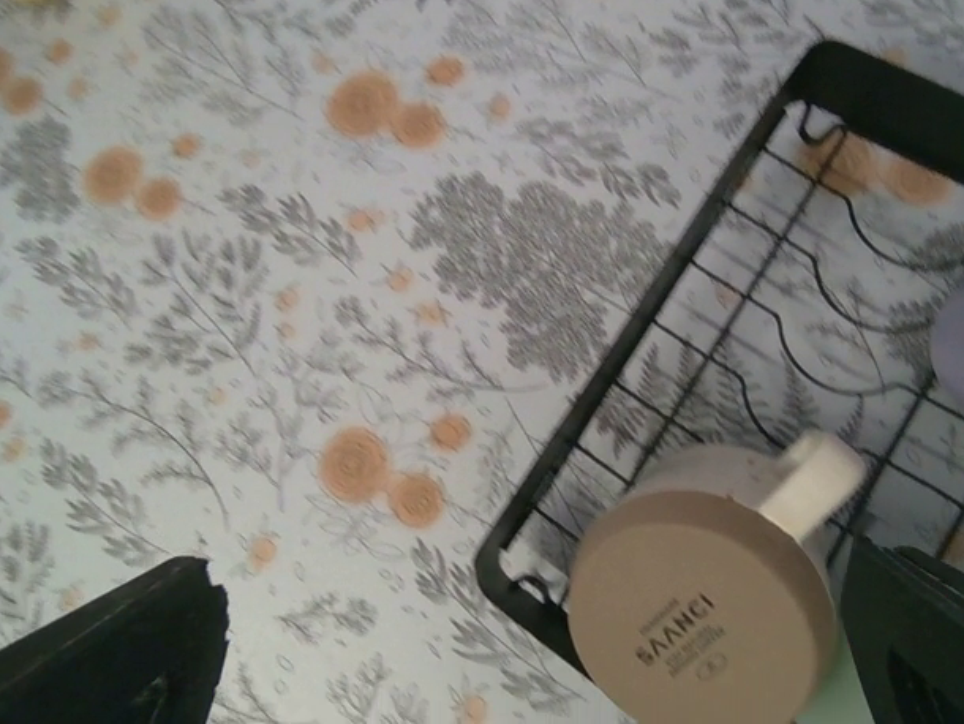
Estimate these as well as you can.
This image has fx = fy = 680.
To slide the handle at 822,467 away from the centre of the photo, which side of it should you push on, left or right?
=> Left
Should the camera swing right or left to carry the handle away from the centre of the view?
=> Left
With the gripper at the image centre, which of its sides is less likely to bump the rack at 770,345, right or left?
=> Left
